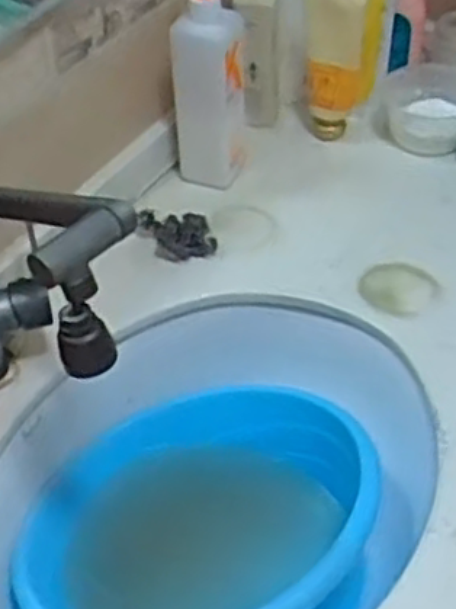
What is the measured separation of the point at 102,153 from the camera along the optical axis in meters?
1.017

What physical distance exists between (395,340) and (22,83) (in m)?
0.407

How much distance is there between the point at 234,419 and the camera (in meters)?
0.913

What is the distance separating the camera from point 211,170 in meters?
1.089

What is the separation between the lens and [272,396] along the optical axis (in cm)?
87.7

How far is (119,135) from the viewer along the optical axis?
1.013m

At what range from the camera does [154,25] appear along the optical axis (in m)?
0.933

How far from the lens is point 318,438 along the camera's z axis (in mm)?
842

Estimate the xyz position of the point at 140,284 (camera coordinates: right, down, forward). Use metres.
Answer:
(-0.087, -0.019, 0.916)

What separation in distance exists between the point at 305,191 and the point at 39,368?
36.0cm

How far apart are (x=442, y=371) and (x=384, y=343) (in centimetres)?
7.6

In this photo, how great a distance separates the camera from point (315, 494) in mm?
854

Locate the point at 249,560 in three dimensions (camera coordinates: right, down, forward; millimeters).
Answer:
(21, 259, 924)

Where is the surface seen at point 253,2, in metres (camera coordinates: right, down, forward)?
(0.028, -0.326, 1.025)

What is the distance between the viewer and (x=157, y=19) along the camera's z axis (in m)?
0.933

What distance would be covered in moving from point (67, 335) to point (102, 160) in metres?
0.426
